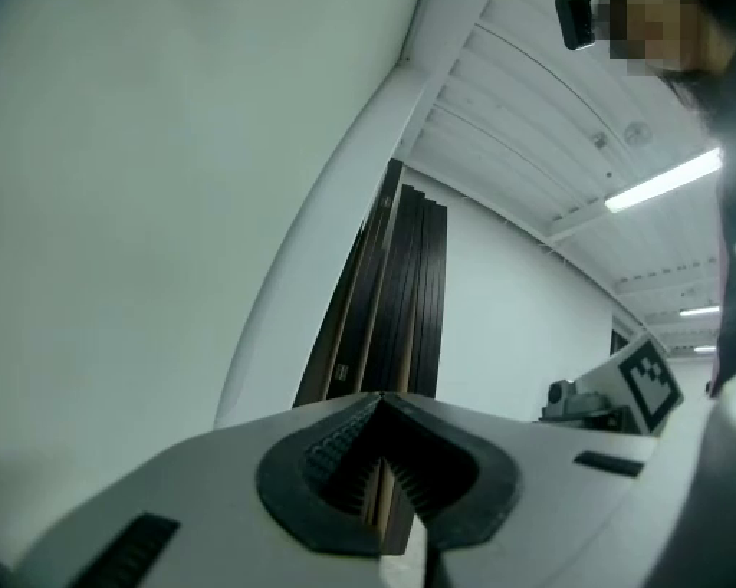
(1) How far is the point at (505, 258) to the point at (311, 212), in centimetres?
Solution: They're about 231.1 cm apart.
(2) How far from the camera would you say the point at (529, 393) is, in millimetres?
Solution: Its depth is about 2015 mm.
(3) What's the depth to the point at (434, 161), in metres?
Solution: Roughly 2.040 m.
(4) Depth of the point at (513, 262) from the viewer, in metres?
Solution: Approximately 2.219 m.
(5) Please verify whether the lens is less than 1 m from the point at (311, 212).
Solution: Yes
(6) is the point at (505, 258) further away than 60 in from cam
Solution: Yes
